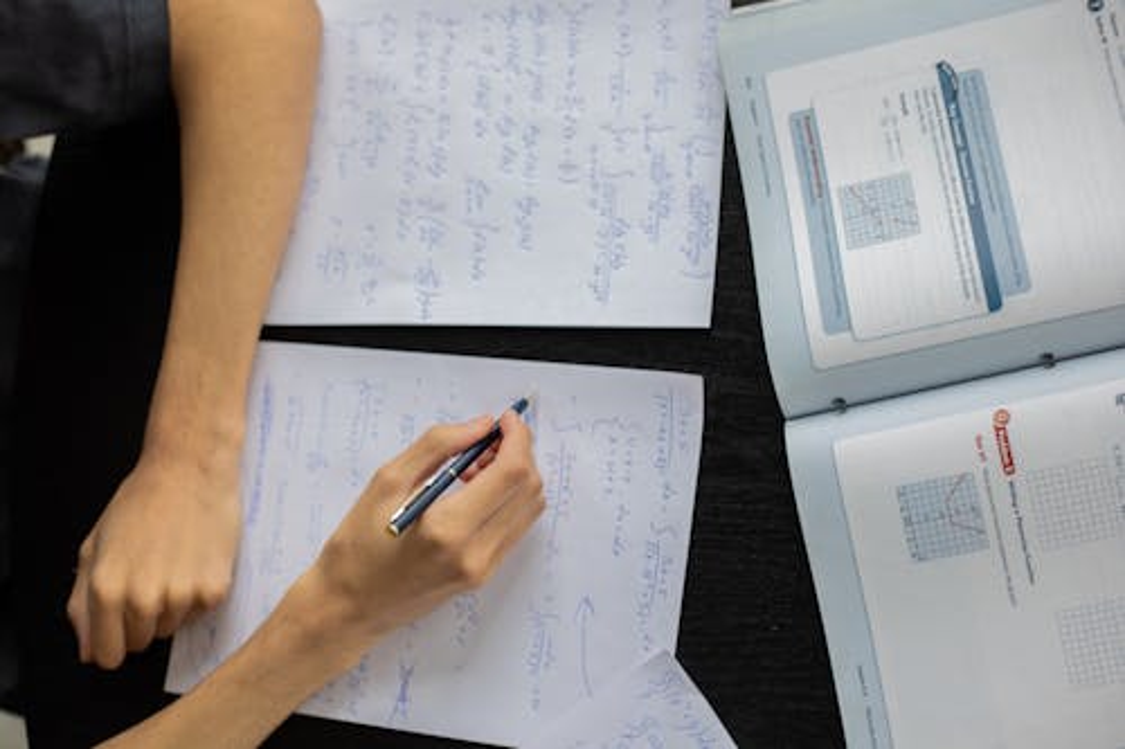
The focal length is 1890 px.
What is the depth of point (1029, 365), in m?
1.155
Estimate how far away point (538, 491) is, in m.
1.188
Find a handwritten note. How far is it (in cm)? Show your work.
Location: (545, 579)
Edges: (248, 525), (685, 538)
Size in the image = sqrt((685 - 248)^2 + (538 - 525)^2) = 437 px
True size: about 28.0 cm
Depth = focal length * true size / size in the image = 1890 * 28.0 / 437 = 121.1 cm
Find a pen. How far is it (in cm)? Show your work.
Location: (446, 477)
Edges: (388, 531), (527, 399)
Size in the image = sqrt((527 - 388)^2 + (531 - 399)^2) = 192 px
True size: about 12.0 cm
Depth = focal length * true size / size in the image = 1890 * 12.0 / 192 = 118.1 cm
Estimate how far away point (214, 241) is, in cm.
123.0
